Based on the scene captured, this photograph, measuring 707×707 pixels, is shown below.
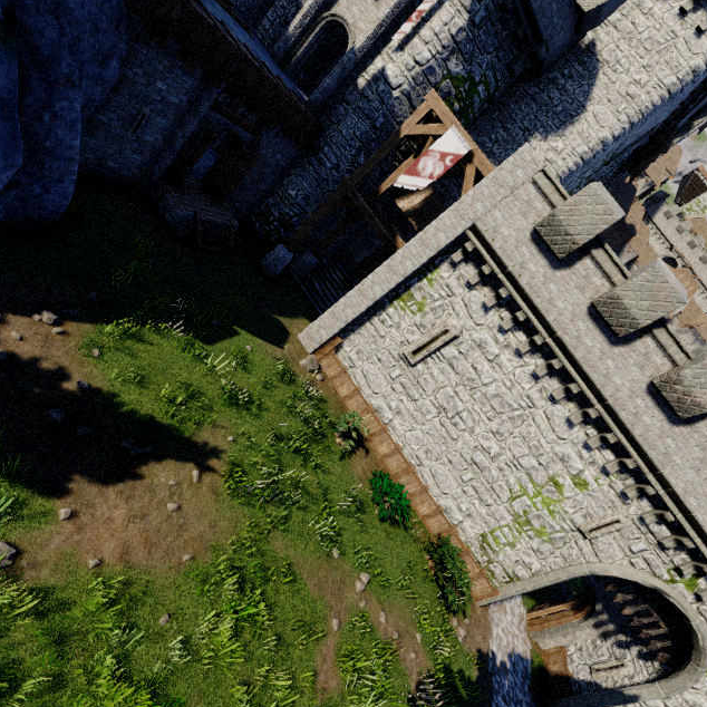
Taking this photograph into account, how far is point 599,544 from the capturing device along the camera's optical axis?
12.8 metres

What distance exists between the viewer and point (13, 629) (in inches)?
202

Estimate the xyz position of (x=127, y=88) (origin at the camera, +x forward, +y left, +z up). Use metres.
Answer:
(9.91, 6.23, 7.31)

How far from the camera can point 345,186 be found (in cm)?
1474

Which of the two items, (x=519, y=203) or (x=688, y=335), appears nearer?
(x=519, y=203)

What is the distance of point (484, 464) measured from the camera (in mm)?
13911

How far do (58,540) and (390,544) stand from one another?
389 inches

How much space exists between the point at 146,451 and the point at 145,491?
2.79ft

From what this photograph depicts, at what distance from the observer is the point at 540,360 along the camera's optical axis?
12.6 m

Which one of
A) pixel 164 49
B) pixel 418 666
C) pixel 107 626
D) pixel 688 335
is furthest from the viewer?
pixel 688 335

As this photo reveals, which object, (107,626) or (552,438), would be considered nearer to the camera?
(107,626)

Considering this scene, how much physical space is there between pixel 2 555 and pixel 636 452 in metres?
15.7

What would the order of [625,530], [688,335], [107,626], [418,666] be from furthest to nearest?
[688,335], [625,530], [418,666], [107,626]

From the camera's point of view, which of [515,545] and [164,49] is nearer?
[164,49]

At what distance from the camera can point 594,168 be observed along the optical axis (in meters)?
19.3

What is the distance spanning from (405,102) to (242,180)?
303 inches

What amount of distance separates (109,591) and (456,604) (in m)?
11.3

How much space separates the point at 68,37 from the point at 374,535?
15.3 m

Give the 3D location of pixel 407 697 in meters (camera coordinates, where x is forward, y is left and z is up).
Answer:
(9.57, -1.46, -9.27)

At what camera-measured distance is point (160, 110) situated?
11.0 meters

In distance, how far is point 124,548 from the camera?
669 cm

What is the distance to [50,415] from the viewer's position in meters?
6.91

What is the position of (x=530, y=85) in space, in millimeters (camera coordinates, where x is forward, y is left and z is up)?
(16371, -8114, 12290)
